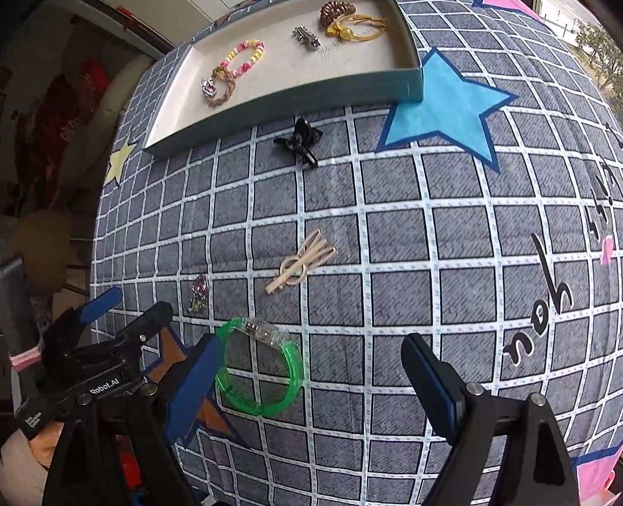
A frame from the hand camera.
Input: Please identify which of point (296,157) and point (477,146) is nearest the camera.
A) point (477,146)
B) point (296,157)
Output: A) point (477,146)
Input: Which one is less deep in the scene, point (170,155) or point (284,256)?
A) point (284,256)
B) point (170,155)
Output: A) point (284,256)
Input: From the camera, how far is point (363,200)?
A) 34 centimetres
B) 16 centimetres
Output: B) 16 centimetres
Input: what is distance between point (284,256) and point (363,200)
A) 7 centimetres
B) 4 centimetres
C) 2 centimetres
D) 12 centimetres
Output: A) 7 centimetres
Input: Which has the larger distance to the camera, point (428,107) or point (95,249)?
A) point (95,249)
B) point (428,107)
Output: A) point (95,249)
